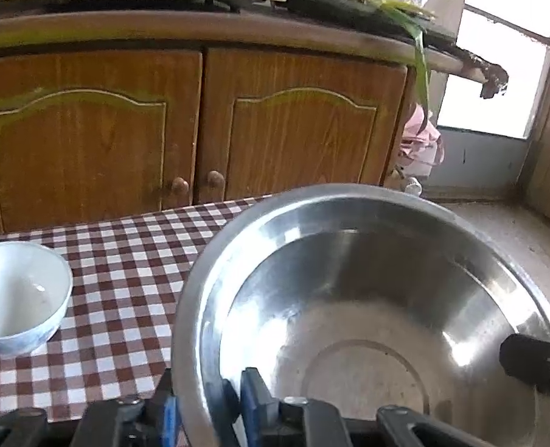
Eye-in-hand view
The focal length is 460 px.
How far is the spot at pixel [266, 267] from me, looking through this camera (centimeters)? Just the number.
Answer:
17.8
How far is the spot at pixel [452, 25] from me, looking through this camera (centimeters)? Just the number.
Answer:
131.4
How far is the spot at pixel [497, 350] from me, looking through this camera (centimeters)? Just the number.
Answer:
17.8
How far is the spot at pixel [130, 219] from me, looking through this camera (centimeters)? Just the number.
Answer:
58.5
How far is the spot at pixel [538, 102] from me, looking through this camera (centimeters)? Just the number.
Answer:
190.0
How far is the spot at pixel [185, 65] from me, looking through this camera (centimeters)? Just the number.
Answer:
62.2
